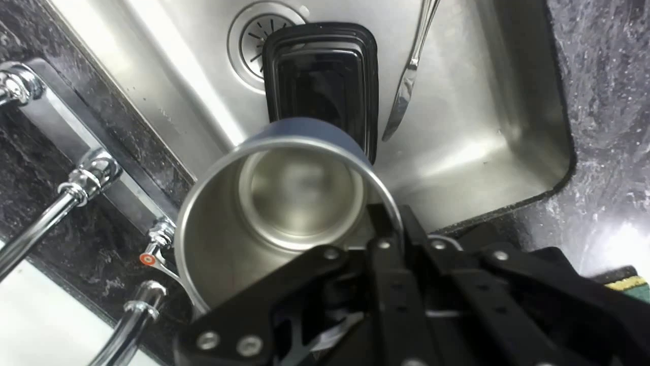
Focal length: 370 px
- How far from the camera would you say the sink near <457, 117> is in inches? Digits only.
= 20.2
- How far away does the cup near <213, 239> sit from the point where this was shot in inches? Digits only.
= 7.2
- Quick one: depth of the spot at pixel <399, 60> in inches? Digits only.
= 18.7
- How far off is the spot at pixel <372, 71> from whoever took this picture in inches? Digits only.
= 18.7
